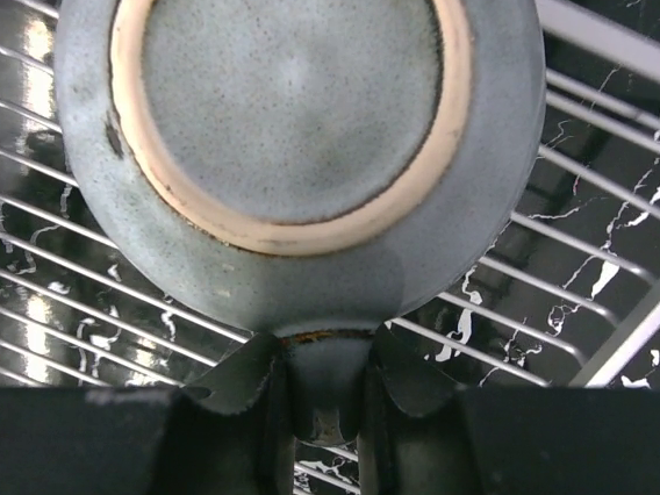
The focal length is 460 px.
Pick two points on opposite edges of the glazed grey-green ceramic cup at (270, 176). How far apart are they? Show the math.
Physical span ≈ 8.9 cm
Endpoints: (76, 176), (526, 176)
Span in pixels = 526 − 76 = 450 px
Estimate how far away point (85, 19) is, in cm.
8.0
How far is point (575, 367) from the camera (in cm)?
26.8
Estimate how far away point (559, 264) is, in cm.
24.5
